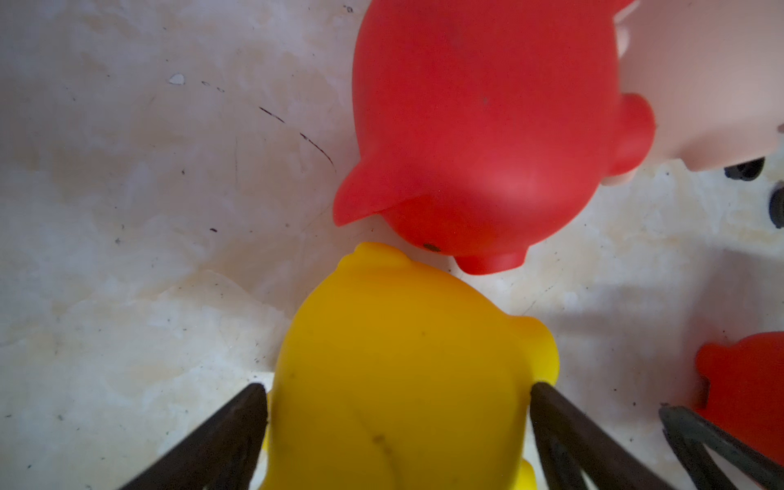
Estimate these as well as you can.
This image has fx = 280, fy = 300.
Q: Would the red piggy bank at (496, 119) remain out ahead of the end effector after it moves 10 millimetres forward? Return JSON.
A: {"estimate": true}
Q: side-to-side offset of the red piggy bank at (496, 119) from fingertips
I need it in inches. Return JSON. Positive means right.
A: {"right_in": 1.1}
